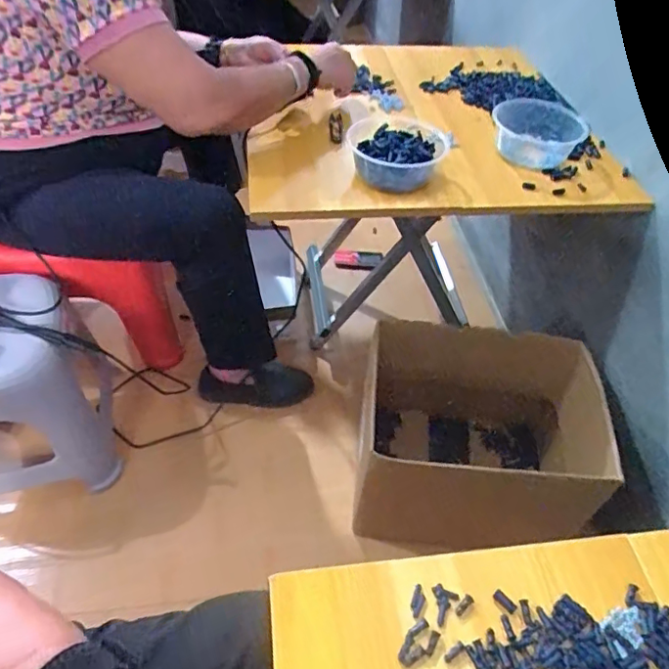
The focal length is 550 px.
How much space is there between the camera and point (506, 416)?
41.20 inches

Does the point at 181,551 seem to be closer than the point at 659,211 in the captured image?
No

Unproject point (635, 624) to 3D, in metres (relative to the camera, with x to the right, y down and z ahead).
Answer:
(0.223, 0.215, 0.404)

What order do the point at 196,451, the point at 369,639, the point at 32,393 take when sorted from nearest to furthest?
the point at 369,639 → the point at 32,393 → the point at 196,451

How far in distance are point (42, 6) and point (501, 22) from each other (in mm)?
967

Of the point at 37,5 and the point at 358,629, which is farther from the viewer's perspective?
the point at 37,5

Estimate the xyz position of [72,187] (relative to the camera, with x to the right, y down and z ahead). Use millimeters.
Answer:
(-476, -268, 992)

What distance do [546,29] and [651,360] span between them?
2.589 ft

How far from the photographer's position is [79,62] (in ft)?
2.69

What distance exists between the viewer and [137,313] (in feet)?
3.99

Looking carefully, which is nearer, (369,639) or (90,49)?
(369,639)

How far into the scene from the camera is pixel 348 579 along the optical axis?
0.42 metres

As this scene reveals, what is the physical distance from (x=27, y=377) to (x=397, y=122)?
0.70 m

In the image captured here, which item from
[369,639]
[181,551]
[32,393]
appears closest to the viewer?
[369,639]

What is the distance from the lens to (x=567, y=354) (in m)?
0.96

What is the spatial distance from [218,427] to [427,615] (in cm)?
77.0

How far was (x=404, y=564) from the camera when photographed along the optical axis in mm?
427

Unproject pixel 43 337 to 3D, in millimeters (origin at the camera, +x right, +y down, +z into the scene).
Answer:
(-461, 5, 865)

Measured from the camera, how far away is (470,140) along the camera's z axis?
3.164ft

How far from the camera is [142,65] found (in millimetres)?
822

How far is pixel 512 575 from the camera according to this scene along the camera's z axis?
1.390ft

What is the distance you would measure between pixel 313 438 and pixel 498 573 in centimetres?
72.8

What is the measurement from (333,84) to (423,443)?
69.8 centimetres
